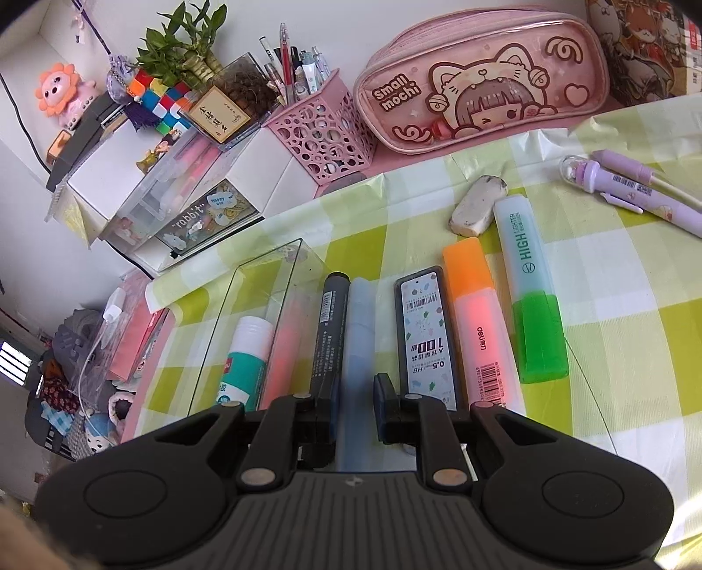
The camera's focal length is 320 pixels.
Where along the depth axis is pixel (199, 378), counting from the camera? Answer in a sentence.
I'd estimate 28 centimeters.
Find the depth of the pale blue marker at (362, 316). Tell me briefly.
18 centimeters, roughly.
